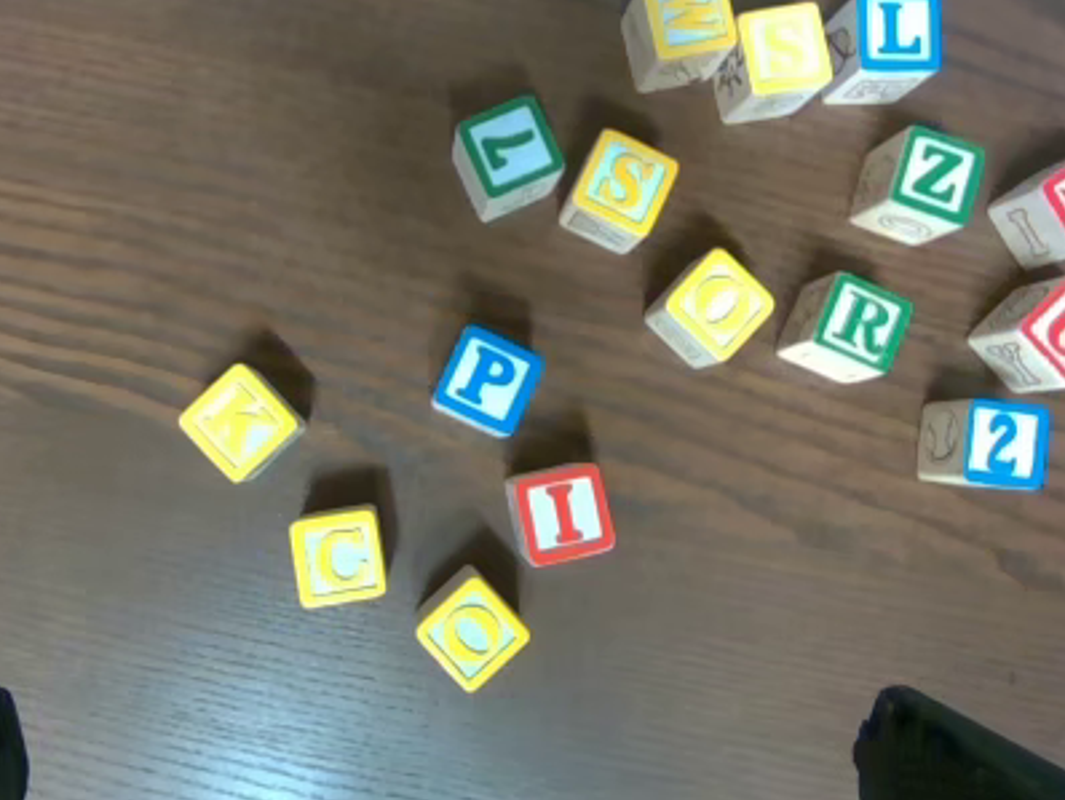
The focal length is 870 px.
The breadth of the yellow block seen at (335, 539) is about 0.029 m.
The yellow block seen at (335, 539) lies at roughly 0.296 m from the camera.
